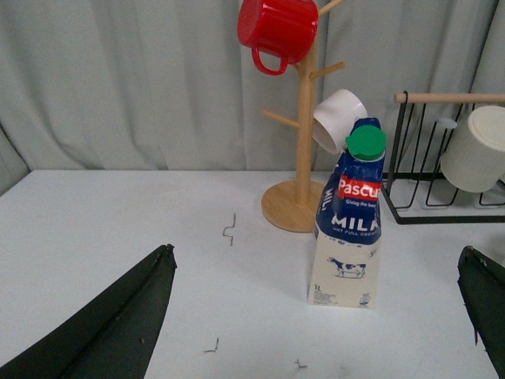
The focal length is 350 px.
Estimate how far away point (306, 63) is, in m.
0.424
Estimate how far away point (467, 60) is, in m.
0.536
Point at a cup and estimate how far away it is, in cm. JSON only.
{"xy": [277, 22], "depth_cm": 36.3}
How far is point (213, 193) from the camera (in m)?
0.583
